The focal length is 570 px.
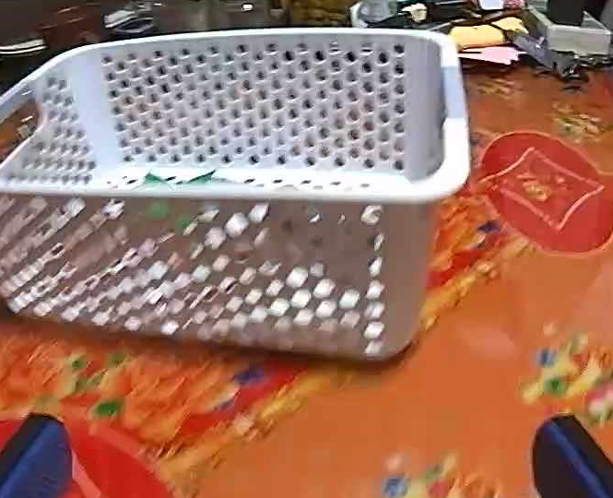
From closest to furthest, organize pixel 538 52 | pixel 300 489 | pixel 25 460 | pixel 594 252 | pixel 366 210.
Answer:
1. pixel 25 460
2. pixel 366 210
3. pixel 300 489
4. pixel 594 252
5. pixel 538 52

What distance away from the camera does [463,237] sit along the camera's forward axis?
0.38 m

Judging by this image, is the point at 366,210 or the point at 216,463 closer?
the point at 366,210

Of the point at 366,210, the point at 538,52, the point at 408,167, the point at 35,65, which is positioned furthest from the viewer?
the point at 35,65

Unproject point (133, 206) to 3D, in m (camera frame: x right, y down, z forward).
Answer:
(-0.077, -0.019, 0.244)

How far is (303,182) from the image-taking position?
432 mm

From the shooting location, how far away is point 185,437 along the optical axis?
27.8cm

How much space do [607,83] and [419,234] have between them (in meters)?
0.49

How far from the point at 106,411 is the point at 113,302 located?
0.205 ft

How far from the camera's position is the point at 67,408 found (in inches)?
11.58

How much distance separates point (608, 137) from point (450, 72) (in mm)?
274

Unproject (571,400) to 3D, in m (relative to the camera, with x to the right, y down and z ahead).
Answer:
(0.142, 0.081, 0.272)

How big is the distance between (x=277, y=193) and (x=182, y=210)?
4.8 cm

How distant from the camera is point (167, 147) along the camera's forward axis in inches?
17.88

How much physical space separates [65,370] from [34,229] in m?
0.09

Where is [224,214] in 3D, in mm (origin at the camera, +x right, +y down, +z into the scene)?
(-35, -15, 239)

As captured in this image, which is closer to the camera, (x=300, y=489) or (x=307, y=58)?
(x=300, y=489)

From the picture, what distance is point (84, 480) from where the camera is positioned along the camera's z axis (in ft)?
0.85

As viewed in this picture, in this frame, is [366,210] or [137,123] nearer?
[366,210]

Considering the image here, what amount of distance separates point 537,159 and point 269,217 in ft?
1.01

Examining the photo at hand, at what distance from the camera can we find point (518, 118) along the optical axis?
1.668ft

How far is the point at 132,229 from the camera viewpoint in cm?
25.7

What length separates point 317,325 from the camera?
11.11 inches
